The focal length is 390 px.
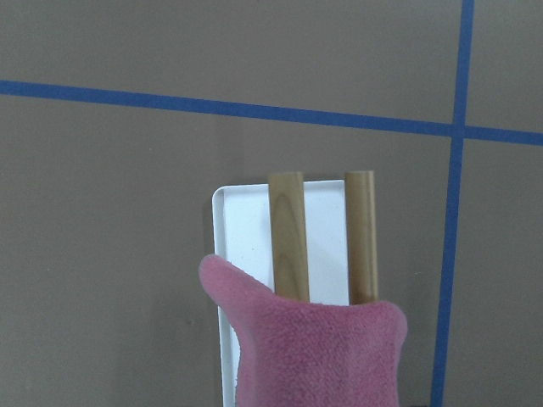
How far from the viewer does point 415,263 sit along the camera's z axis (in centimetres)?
30.6

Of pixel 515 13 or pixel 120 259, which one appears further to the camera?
pixel 515 13

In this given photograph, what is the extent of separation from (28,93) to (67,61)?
0.04 meters

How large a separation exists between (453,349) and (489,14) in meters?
0.27

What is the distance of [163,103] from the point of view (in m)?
0.28

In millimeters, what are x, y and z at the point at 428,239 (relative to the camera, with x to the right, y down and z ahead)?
(122, 26, 306)

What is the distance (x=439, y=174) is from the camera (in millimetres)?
306

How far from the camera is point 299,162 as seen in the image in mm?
295

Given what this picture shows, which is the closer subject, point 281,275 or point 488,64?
point 281,275

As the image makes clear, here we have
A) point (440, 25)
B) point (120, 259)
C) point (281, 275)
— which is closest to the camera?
point (281, 275)

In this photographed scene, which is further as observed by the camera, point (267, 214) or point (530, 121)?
point (530, 121)

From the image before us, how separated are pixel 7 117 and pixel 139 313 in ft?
0.55

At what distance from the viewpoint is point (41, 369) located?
0.28 meters

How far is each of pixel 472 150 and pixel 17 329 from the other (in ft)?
1.19

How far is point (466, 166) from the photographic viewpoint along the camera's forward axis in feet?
1.01

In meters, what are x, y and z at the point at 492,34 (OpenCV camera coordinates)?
(0.173, -0.135, 0.309)

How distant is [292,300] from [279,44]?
0.678ft

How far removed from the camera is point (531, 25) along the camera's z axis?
312 millimetres

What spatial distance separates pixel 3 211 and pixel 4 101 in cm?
7.7

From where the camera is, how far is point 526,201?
314 millimetres

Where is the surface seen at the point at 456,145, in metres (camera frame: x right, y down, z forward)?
(0.143, -0.047, 0.307)

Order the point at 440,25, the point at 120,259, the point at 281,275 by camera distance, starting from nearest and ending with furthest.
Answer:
the point at 281,275 < the point at 120,259 < the point at 440,25

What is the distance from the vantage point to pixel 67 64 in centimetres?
27.8
